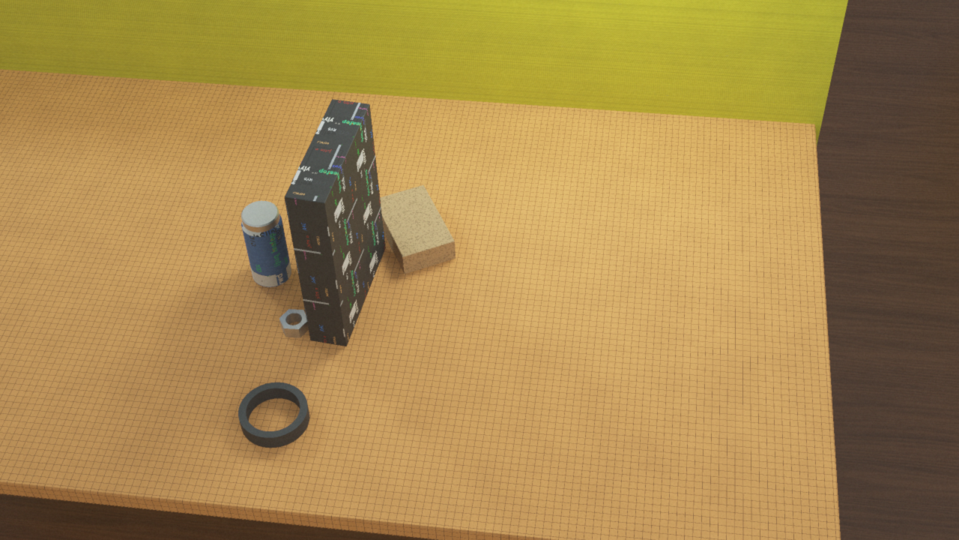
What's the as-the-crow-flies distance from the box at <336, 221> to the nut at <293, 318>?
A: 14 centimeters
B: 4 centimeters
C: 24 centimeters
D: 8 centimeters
C
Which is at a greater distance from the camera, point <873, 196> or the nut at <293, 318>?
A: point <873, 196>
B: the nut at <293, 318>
A
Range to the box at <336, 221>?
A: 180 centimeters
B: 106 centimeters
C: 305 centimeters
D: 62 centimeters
A
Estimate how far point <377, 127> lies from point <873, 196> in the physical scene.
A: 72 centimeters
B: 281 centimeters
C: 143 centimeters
C
